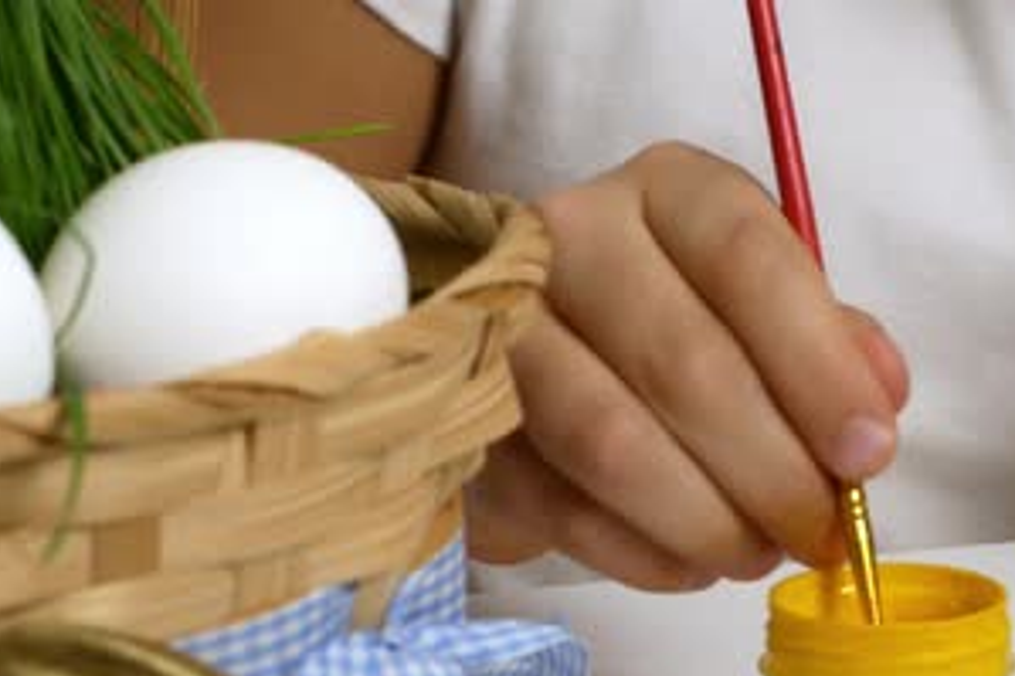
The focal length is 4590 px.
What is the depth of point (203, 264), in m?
0.566
